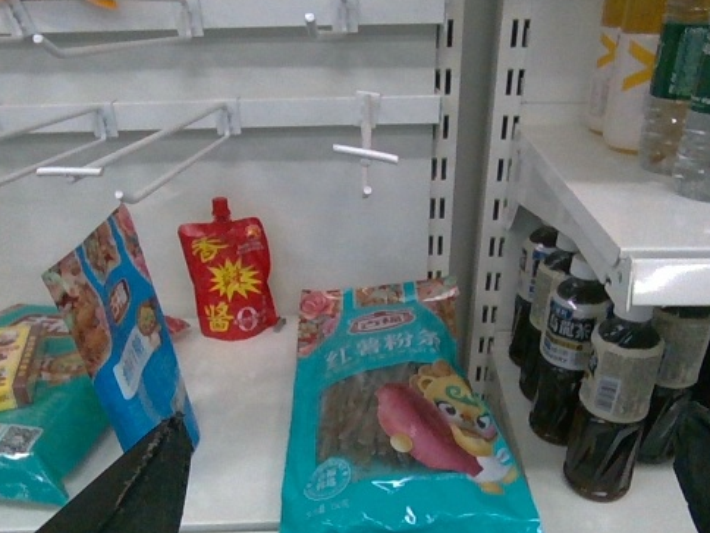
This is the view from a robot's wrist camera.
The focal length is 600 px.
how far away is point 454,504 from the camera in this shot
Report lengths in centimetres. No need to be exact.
44cm.
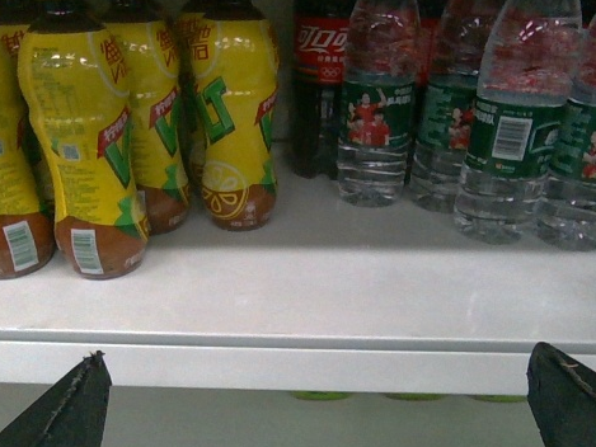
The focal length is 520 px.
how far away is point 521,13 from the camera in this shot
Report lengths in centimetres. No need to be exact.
37cm.
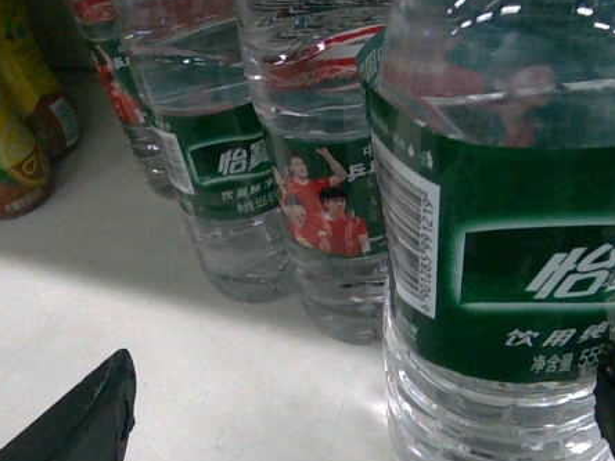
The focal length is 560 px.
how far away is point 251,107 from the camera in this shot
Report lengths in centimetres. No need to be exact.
22cm.
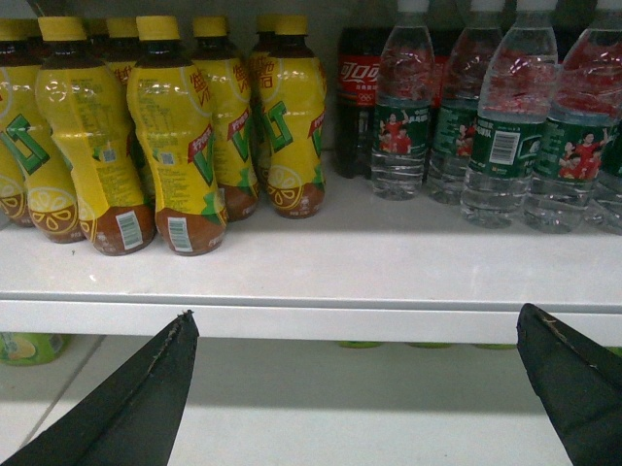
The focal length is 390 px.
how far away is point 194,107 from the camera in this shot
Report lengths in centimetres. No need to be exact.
31cm.
